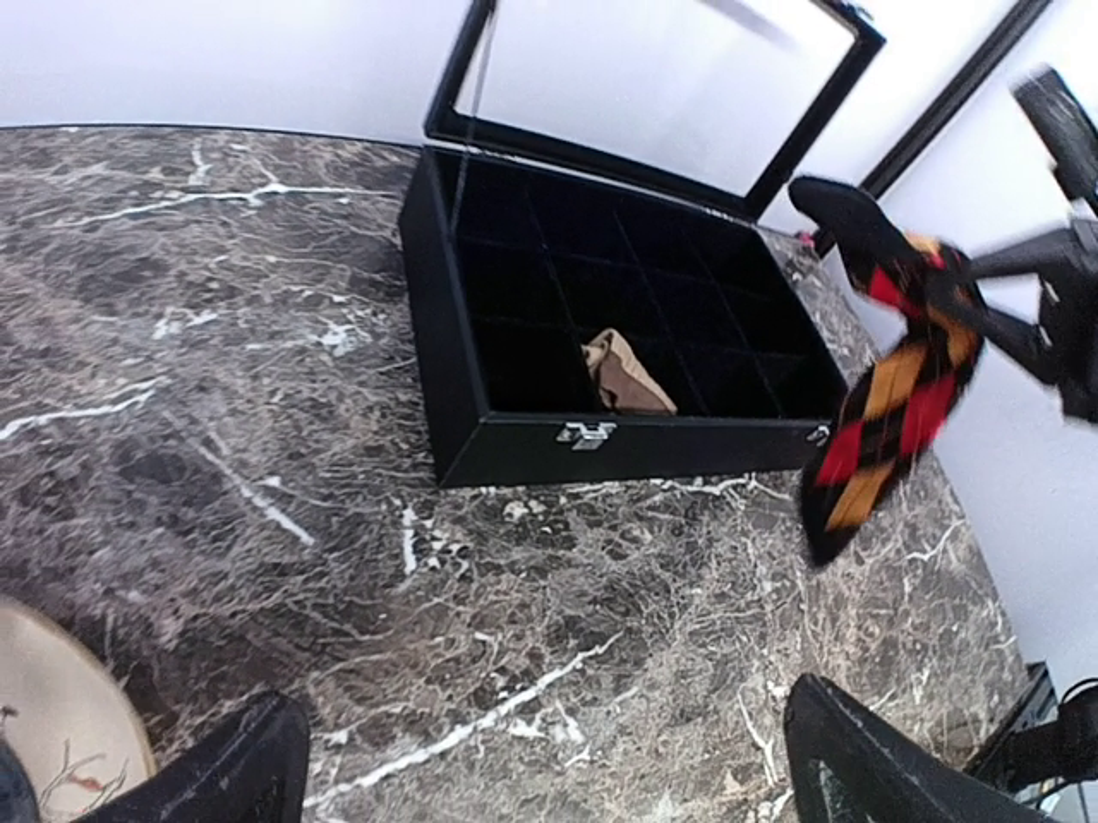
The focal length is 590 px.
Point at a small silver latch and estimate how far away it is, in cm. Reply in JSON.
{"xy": [585, 438], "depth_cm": 30.9}
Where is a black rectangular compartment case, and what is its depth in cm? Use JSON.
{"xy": [555, 256], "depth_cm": 41.9}
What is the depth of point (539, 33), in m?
0.374
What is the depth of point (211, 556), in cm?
26.3
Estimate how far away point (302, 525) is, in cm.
29.4
